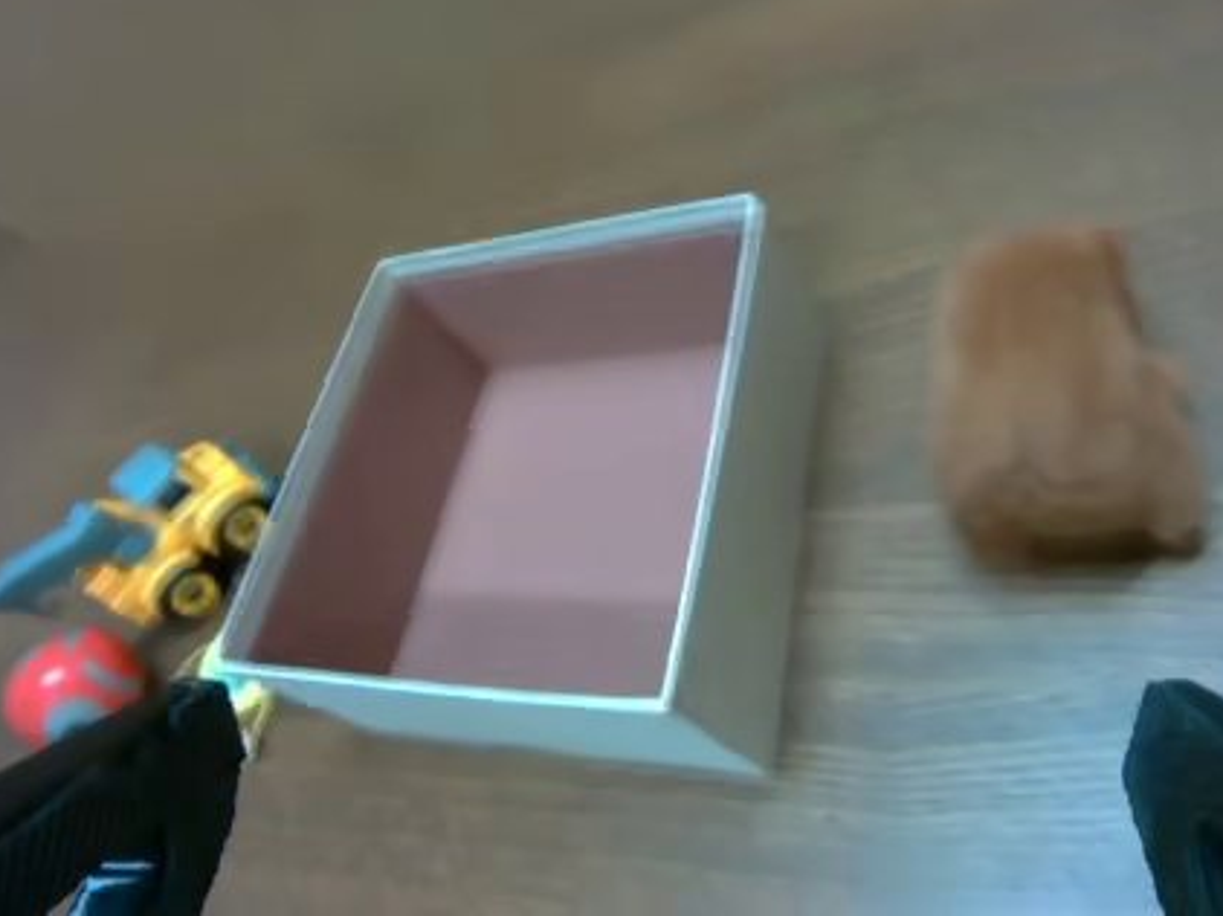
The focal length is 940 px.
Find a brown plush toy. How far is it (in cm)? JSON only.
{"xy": [1067, 447], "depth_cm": 28.3}
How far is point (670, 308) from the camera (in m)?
0.425
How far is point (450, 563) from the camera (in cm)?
44.3
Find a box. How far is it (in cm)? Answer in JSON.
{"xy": [520, 581], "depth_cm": 42.0}
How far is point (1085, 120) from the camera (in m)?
0.428
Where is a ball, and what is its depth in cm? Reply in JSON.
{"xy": [76, 679], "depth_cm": 44.6}
